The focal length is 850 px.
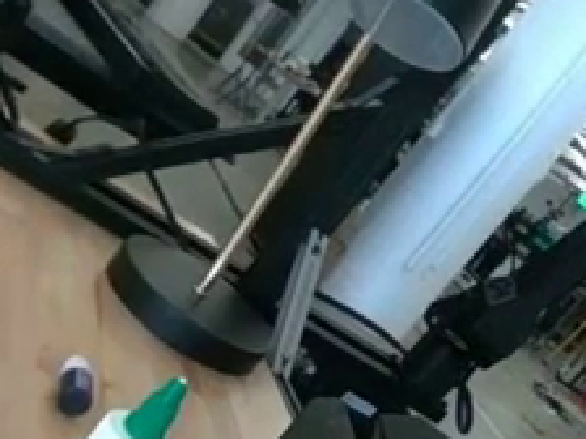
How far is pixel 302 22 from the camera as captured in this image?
3161 millimetres

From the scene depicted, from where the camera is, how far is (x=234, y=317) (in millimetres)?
534

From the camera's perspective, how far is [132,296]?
19.14 inches

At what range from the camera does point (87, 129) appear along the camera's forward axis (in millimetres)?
673

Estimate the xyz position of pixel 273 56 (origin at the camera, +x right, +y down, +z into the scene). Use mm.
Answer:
(-73, -587, 3146)

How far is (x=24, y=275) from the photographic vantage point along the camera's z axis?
1.408 ft

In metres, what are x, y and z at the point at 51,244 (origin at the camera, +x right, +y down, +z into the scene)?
(-0.137, 0.015, 0.479)

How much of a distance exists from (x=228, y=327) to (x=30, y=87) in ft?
0.917

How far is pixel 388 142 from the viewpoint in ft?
2.021

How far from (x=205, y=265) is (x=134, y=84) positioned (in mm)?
221

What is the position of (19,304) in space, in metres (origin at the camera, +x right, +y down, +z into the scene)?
(-0.131, 0.041, 0.403)

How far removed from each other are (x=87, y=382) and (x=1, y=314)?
0.195 ft

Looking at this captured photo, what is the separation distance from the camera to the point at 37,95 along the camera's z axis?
0.662 meters

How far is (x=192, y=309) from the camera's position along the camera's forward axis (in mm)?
495

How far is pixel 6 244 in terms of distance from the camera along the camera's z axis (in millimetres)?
443

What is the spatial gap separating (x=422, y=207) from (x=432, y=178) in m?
0.028
